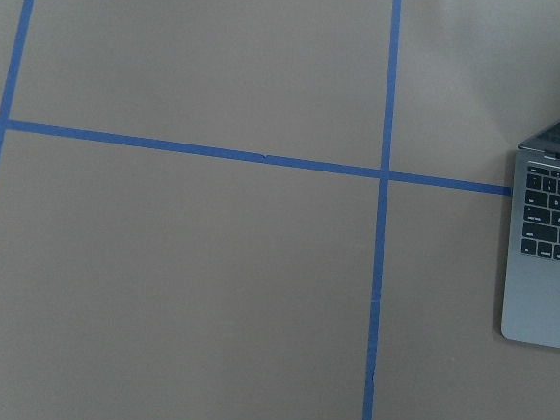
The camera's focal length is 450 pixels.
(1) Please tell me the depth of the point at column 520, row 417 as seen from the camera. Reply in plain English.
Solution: About 47.4 centimetres from the camera.
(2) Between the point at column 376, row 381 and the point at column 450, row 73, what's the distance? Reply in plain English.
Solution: ~35.5 centimetres
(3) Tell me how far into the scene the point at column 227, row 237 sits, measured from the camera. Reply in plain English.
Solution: Roughly 46.7 centimetres from the viewpoint.
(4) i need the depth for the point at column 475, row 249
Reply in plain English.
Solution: I'd estimate 49.3 centimetres.
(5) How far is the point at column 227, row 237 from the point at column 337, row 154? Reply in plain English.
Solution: Looks like 15.0 centimetres.
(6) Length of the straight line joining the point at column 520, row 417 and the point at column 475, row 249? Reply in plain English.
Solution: My estimate is 18.2 centimetres.
